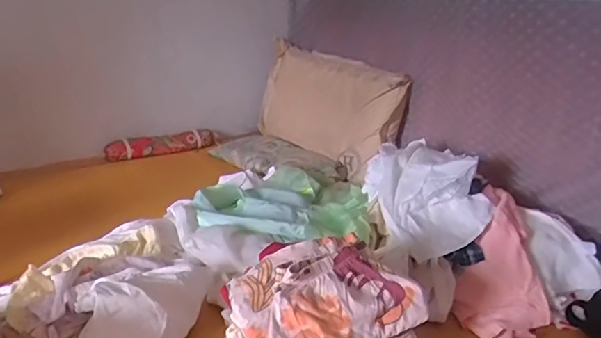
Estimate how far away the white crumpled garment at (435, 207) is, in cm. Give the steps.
Opposite edges: (369, 200), (489, 201)
Actual size ≈ 28.4 cm
Size in pixels = √((489 − 369)² + (201 − 200)²) = 120 px
Focal length ≈ 510 px
Depth = focal length × actual size / size in pixels = 510 × 28.4 / 120 = 120.7 cm
